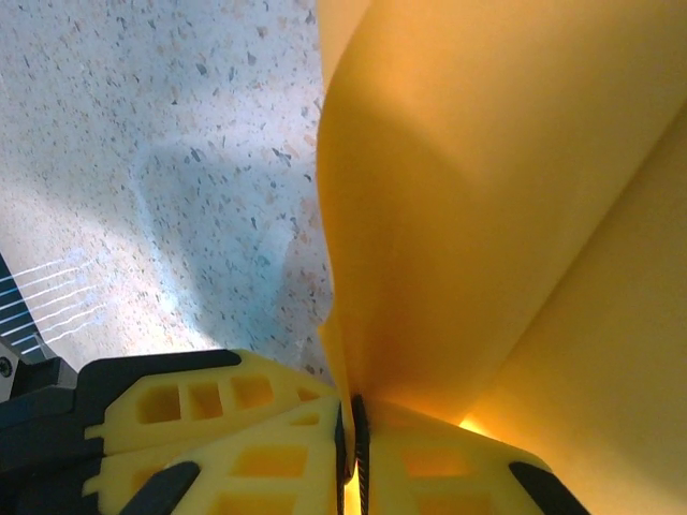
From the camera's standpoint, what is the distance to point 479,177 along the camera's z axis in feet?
0.232

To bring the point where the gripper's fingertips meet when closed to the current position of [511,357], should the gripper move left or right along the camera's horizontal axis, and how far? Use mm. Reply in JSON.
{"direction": "right", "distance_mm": 31}

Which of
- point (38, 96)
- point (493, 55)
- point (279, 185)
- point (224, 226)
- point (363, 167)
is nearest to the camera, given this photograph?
point (493, 55)

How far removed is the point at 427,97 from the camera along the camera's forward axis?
0.232 ft

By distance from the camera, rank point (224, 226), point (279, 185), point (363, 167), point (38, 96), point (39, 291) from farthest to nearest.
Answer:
point (39, 291), point (38, 96), point (224, 226), point (279, 185), point (363, 167)

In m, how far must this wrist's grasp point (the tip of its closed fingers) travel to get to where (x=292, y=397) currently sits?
0.025

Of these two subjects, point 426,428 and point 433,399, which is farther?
point 433,399

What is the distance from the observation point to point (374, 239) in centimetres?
9.0

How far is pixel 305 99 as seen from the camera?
0.089 meters

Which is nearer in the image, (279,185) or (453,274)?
(453,274)

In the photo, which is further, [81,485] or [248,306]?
[248,306]

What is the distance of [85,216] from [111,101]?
9.8 centimetres

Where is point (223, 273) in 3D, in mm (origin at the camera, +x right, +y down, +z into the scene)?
(-42, 4, 144)

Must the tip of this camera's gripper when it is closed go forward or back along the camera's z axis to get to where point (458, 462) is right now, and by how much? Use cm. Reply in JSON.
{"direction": "back", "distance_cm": 2.7}

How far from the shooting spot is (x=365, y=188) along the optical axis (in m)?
0.086

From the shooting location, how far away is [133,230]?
0.185 m

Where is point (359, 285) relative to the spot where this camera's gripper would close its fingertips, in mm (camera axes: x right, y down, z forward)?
(2, -29, 3)

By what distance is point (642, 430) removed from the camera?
0.225 ft

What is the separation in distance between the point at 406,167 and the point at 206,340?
0.433 feet

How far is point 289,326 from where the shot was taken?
129 mm

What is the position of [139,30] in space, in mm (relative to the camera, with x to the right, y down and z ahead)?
(-60, -68, 122)

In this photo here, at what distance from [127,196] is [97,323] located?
174 mm

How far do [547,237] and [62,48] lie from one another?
0.188 m

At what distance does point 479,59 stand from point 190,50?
0.080 m

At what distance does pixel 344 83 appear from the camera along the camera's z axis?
8.0 cm

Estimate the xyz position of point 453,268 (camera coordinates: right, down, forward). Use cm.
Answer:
(2.1, 0.1, 8.1)

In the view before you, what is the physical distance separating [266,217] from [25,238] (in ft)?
1.205
